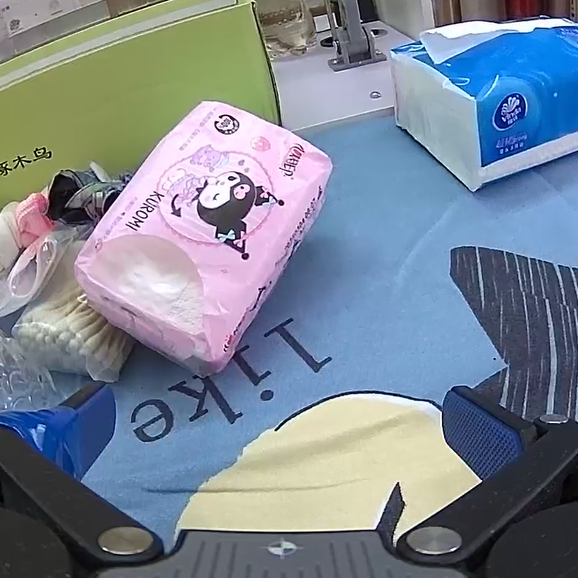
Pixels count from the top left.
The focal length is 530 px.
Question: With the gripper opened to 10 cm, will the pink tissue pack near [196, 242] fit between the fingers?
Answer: Yes.

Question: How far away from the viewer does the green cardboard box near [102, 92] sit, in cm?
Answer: Along the camera's viewing axis, the green cardboard box near [102, 92] is 30.0 cm out.

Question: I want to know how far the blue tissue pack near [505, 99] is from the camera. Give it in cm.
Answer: From the lens, the blue tissue pack near [505, 99] is about 23.6 cm away.

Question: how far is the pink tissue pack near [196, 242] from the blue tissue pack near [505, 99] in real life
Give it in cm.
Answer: From the blue tissue pack near [505, 99] to the pink tissue pack near [196, 242] it is 16.5 cm.

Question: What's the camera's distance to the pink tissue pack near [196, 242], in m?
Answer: Seen from the camera, the pink tissue pack near [196, 242] lies at a depth of 0.200 m.

